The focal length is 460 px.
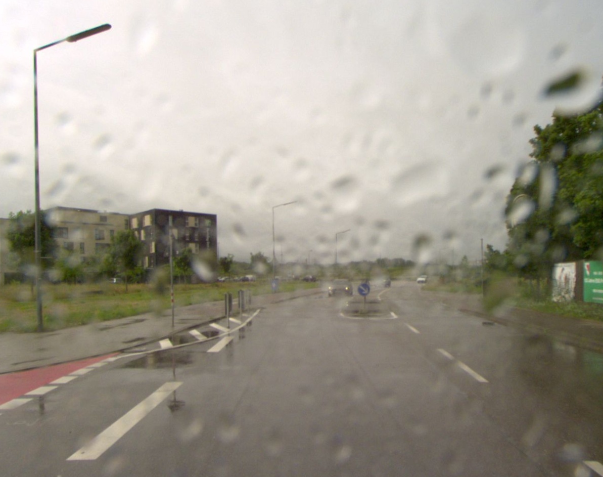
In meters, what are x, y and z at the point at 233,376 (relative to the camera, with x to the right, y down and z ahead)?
(-1.17, 2.42, 7.83)

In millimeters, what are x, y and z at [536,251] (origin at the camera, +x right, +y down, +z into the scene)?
(10551, 650, 20492)

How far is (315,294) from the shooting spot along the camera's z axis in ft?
147

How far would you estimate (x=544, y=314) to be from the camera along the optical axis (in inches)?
656

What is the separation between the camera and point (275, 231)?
4493 centimetres

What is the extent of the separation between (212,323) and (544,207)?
17.1 metres

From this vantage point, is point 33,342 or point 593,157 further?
point 593,157

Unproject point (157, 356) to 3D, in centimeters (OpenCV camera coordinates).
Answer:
(-318, 264, 1002)

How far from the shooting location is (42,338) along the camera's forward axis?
13092mm

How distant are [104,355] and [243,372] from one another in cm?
414

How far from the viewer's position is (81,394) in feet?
22.1

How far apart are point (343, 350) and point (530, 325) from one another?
23.7 feet

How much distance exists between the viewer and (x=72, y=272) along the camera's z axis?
2625 inches

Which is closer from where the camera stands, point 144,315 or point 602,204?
point 602,204

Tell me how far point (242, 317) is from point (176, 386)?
10.8 meters

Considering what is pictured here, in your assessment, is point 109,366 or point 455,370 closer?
point 455,370

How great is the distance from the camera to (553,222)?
19.8 m

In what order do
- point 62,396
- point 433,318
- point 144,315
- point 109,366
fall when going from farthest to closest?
point 144,315 > point 433,318 > point 109,366 > point 62,396

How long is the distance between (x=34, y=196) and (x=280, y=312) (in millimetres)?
11398

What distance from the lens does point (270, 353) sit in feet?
33.0

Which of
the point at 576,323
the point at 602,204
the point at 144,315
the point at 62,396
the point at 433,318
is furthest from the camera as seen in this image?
the point at 144,315

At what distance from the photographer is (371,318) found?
18.0 meters

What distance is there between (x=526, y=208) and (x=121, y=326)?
60.4 ft
